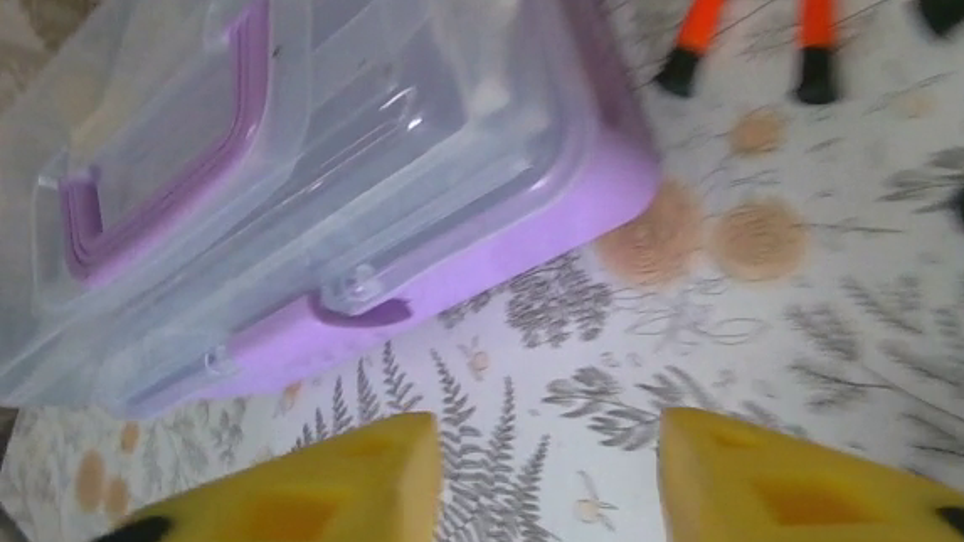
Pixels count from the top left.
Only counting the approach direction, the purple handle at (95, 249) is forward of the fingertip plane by 127 mm.
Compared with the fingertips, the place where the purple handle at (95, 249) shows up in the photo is higher.
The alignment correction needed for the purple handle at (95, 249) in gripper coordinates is 156 mm left and 42 mm down.
